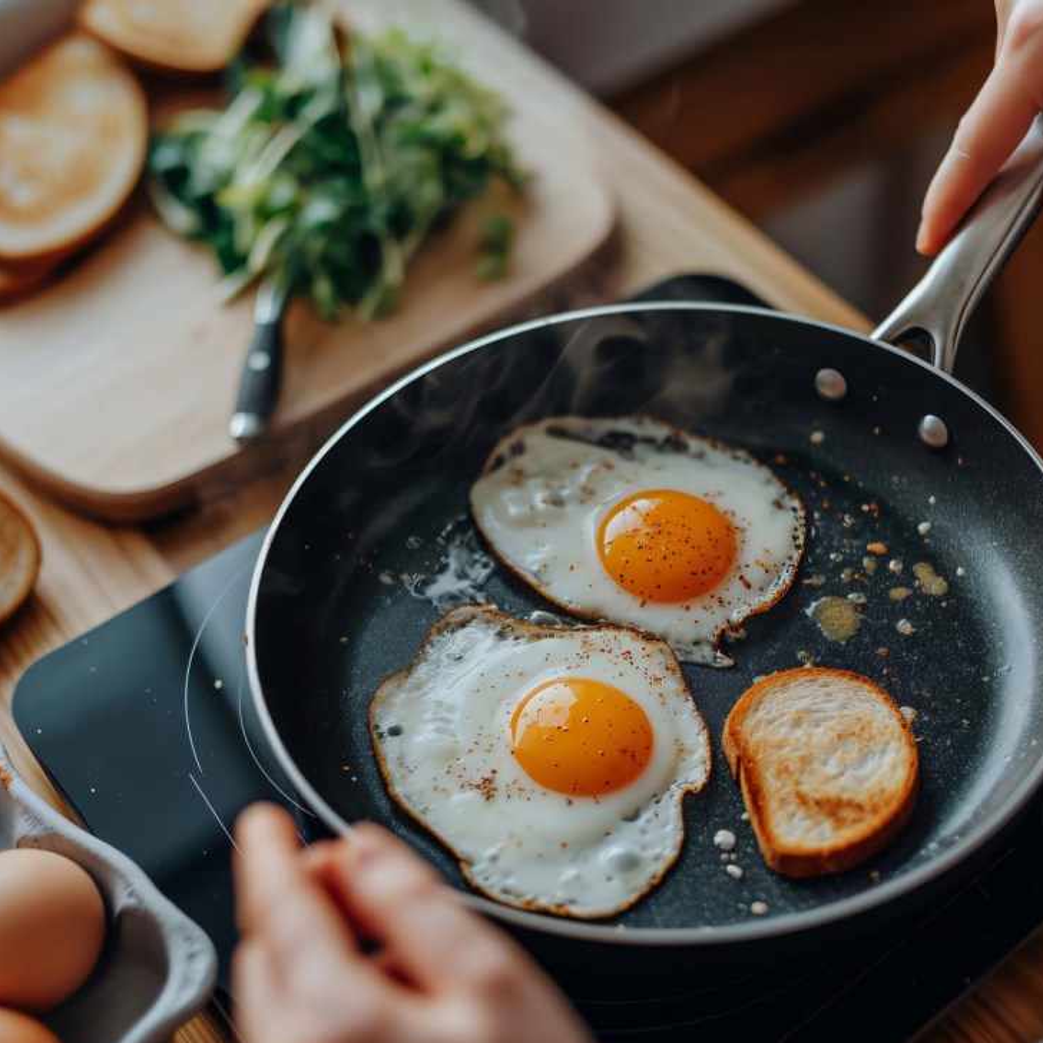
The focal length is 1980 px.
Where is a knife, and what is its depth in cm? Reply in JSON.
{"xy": [261, 363], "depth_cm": 76.7}
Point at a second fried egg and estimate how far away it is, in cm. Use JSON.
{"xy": [545, 757], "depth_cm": 65.4}
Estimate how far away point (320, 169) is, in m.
0.85
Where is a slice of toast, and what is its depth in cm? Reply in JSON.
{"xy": [46, 152], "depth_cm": 83.9}
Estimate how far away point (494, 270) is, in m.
0.81
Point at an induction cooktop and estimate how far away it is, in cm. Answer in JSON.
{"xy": [651, 1016], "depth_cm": 59.7}
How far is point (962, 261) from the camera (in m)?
0.69
